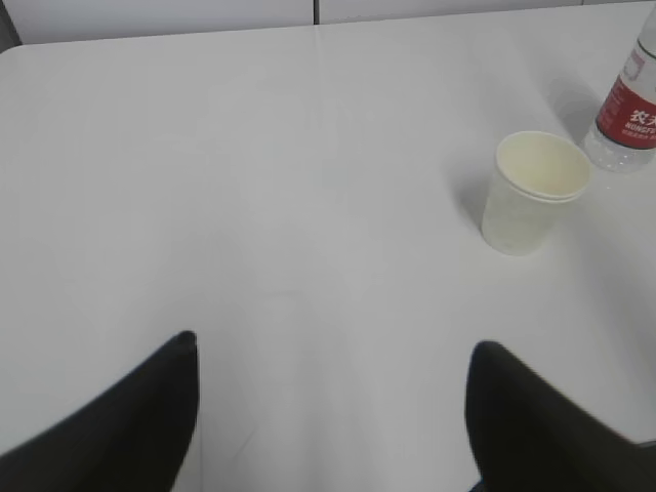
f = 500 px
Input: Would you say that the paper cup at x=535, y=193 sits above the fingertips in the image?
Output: Yes.
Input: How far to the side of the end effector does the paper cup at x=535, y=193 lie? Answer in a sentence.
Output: The lateral move that lines the hand up with the paper cup at x=535, y=193 is 14.6 cm to the right.
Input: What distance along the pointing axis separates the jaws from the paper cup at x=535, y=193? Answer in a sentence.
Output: The forward distance from the fingertips along the gripper's pointing direction to the paper cup at x=535, y=193 is 25.2 cm.
